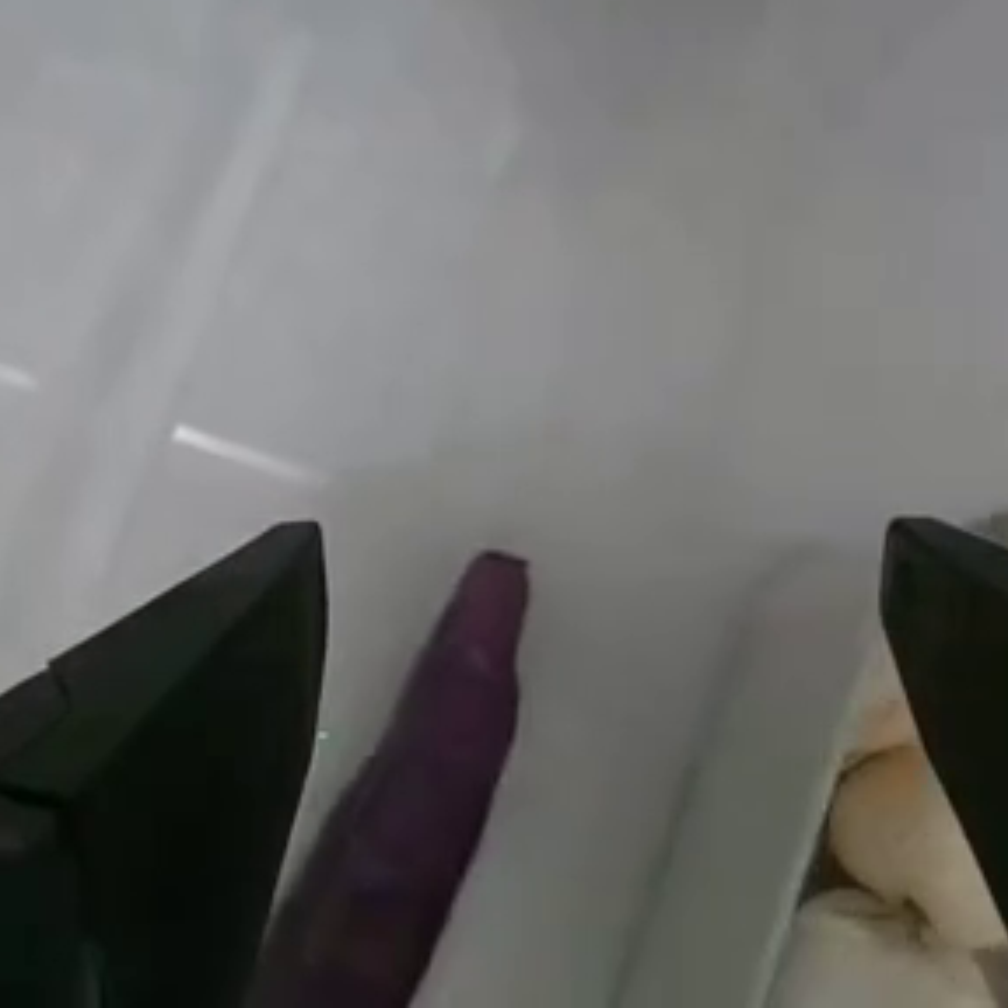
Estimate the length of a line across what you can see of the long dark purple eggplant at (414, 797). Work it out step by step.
Real size ≈ 2.5 cm
Opposite edges: (361, 771), (480, 831)
Apparent size = √((480 - 361)² + (831 - 771)²) = 133 px
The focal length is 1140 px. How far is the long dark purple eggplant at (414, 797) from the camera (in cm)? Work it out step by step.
Distance from the camera = focal length · real size / apparent size = 1140 · 2.5 / 133 = 21.4 cm
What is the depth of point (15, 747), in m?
0.06
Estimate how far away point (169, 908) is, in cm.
7.0
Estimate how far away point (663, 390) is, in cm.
25.4
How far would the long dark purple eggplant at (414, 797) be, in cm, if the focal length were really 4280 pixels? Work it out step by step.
Distance from the camera = focal length · real size / apparent size = 4280 · 2.5 / 133 = 80.5 cm
